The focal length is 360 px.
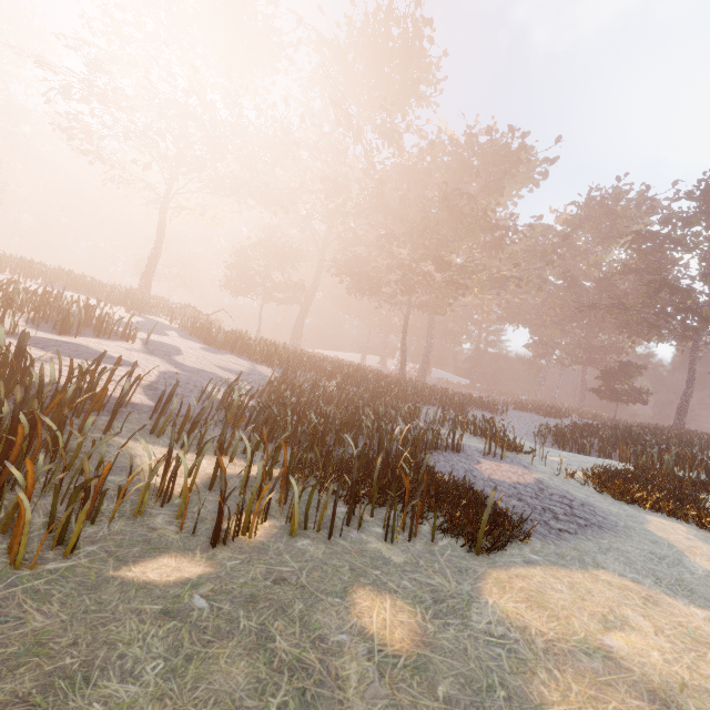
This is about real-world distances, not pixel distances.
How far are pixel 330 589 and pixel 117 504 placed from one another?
2.83 metres

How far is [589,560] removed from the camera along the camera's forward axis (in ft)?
19.2

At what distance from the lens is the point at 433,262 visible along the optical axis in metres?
33.9

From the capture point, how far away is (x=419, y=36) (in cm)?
3831

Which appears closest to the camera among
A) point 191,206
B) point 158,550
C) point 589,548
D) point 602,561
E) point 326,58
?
point 158,550

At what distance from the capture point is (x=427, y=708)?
9.38 ft

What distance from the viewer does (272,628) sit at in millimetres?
3439

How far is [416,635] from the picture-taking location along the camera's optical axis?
3.64 m

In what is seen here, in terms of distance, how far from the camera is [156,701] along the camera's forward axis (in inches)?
102

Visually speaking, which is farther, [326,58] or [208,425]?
[326,58]

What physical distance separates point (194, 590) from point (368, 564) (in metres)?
2.19

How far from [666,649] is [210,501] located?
20.1 ft

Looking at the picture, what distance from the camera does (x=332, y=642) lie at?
3379 millimetres

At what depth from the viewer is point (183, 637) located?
3.16m

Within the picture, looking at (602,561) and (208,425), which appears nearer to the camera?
(602,561)

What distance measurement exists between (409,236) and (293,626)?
35581mm

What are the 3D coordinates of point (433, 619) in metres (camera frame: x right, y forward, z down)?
(0.86, 3.90, 2.91)

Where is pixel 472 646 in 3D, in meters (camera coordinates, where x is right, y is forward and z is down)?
(1.19, 3.60, 2.95)

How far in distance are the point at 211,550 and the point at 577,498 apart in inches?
360

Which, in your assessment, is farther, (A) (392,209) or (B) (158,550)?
(A) (392,209)

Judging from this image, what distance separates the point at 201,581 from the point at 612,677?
4.28m

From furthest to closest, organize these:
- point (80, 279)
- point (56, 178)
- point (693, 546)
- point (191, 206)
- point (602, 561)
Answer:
point (56, 178) → point (191, 206) → point (80, 279) → point (693, 546) → point (602, 561)

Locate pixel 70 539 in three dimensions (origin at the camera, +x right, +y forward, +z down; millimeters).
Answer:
(-2993, 3734, 1943)
